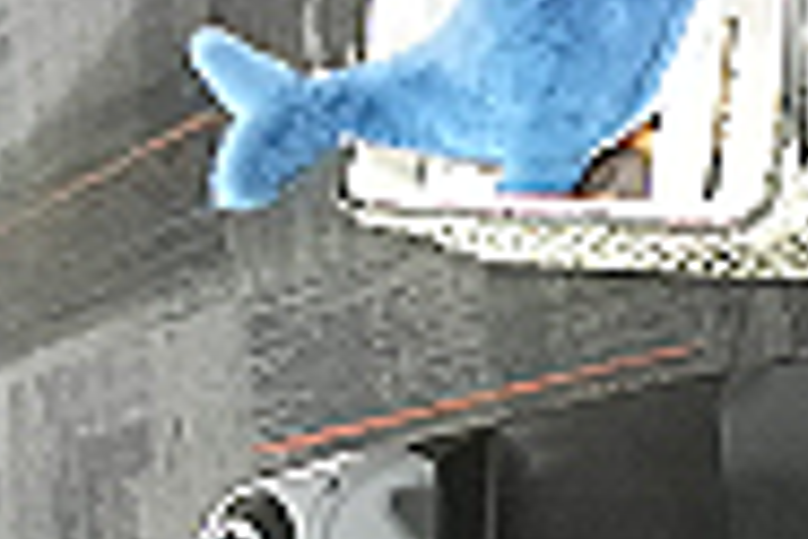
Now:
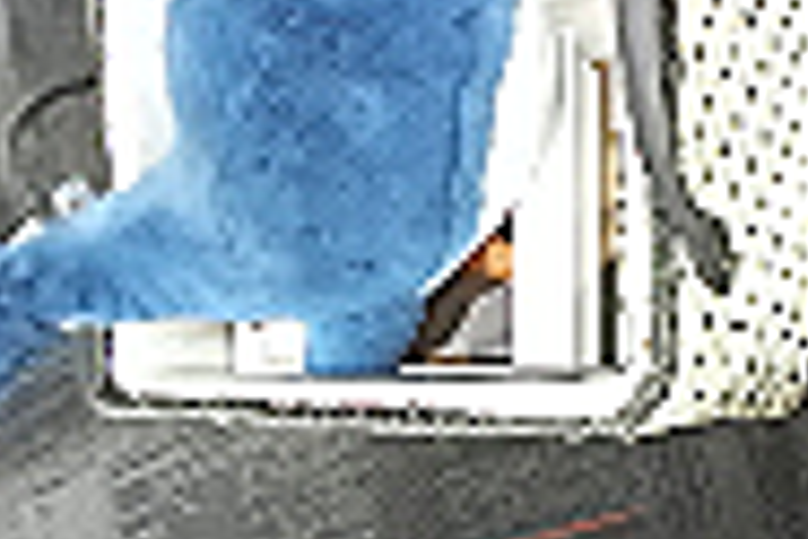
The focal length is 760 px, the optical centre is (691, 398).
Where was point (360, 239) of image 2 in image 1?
[580, 101]
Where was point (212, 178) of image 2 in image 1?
[492, 46]
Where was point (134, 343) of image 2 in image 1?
[364, 169]
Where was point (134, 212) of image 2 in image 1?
[414, 68]
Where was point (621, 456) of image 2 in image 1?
[693, 305]
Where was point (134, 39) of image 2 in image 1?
out of view
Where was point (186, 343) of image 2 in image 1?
[394, 178]
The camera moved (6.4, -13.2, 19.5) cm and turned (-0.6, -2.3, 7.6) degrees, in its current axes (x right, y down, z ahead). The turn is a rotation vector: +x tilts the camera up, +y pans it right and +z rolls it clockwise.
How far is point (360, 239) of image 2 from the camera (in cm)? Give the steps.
Match in image 1: (580, 101)
Lens distortion: small
Without the rotation = (580, 101) rotated by (0.6, 2.3, -7.6) degrees = (572, 109)
Shift in x = 572 - 360 = 212 px
Pixels from centre = 572 - 691 = -119 px
Depth = (focal length * move right - pixels from centre * move ahead) / shift = (760 * 6.4 - (-119) * 19.5) / 212 = (4864 - (-2320.5)) / 212 = 7184.5 / 212 = 33.9 cm
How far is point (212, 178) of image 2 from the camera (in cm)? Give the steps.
Match in image 1: (492, 46)
Lens distortion: small
Without the rotation = (492, 46) rotated by (0.6, 2.3, -7.6) degrees = (478, 67)
Shift in x = 478 - 212 = 266 px
Pixels from centre = 478 - 691 = -213 px
Depth = (focal length * move right - pixels from centre * move ahead) / shift = (760 * 6.4 - (-213) * 19.5) / 266 = (4864 - (-4153.5)) / 266 = 9017.5 / 266 = 33.9 cm
